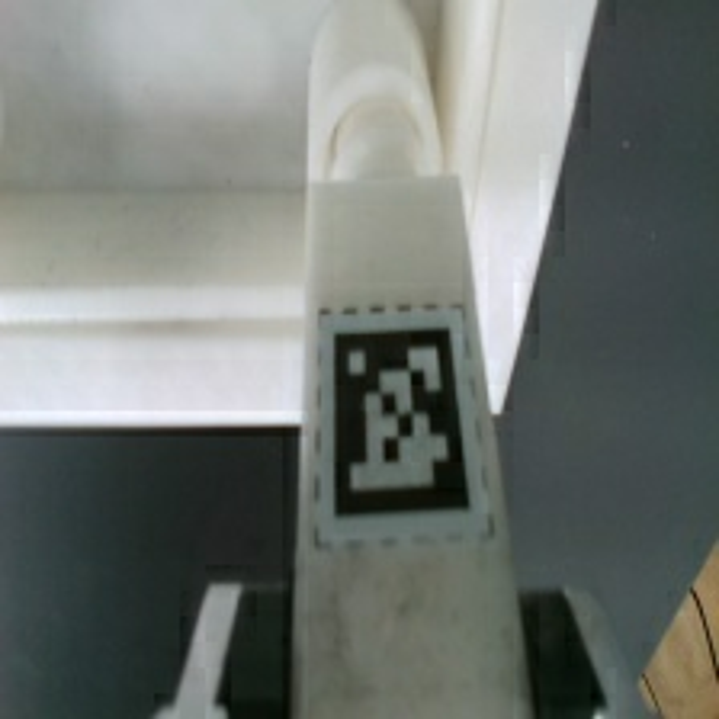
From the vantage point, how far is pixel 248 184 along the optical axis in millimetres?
155

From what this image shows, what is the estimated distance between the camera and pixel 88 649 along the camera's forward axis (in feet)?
0.816

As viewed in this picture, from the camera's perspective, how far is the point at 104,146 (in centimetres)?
14.6

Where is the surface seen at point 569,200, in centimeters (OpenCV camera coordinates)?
(6.8, -2.9, 17.0)

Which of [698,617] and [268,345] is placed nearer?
[268,345]

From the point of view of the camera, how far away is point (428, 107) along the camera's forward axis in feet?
0.403

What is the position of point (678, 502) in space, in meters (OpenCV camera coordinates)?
(0.151, 0.040, 0.245)

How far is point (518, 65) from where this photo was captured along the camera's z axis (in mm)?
118

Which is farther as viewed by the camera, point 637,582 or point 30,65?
point 637,582

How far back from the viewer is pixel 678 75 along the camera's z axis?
155 mm

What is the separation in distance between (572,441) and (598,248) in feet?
0.193

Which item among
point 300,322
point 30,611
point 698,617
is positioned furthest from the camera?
point 698,617

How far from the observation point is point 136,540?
218 millimetres

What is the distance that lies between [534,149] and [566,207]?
50 mm

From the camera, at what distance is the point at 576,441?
22.0cm

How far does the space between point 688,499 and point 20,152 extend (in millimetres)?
281

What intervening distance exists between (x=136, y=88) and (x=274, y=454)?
0.311ft

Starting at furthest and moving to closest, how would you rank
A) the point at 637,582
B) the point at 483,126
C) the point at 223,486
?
1. the point at 637,582
2. the point at 223,486
3. the point at 483,126

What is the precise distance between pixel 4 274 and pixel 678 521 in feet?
0.928

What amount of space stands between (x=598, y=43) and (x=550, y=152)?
0.122 feet

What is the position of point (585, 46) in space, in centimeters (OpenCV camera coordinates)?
(5.1, -4.0, 11.8)

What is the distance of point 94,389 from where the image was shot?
0.143m
